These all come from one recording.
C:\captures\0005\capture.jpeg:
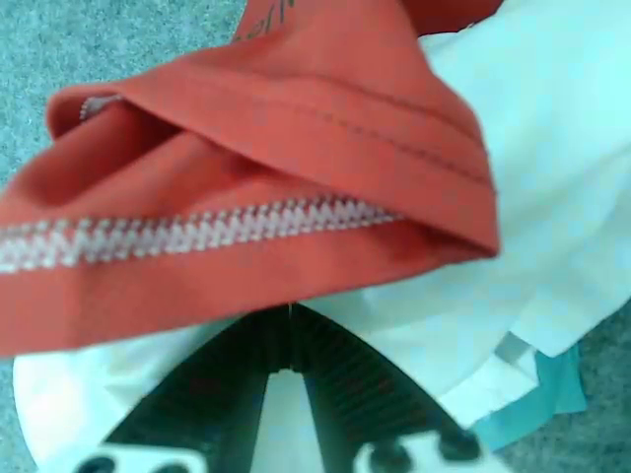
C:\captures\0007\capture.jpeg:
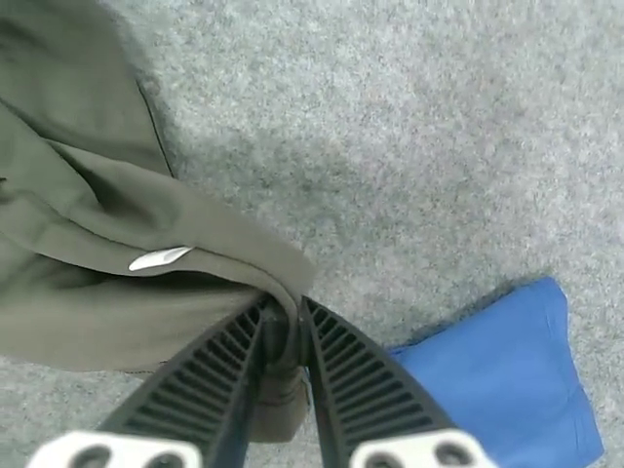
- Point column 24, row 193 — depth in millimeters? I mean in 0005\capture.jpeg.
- Close to 69 millimetres.
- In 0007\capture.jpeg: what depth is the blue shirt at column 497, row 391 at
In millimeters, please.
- Estimated at 293 millimetres.
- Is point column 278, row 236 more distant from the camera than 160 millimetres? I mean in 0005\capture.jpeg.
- no
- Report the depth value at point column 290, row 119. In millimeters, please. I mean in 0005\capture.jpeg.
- Looks like 75 millimetres.
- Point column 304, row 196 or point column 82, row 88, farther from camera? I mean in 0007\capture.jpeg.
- Point column 304, row 196 is further away.
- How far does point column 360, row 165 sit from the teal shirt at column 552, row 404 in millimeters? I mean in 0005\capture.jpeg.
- About 163 millimetres, straight-line.
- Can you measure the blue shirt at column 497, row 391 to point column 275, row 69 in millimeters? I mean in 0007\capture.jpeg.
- Best guess: 248 millimetres.
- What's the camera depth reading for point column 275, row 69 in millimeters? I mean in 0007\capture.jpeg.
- Close to 253 millimetres.
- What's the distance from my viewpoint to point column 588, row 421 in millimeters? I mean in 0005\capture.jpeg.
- Maybe 202 millimetres.
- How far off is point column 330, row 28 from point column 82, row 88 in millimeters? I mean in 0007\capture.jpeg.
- Close to 138 millimetres.
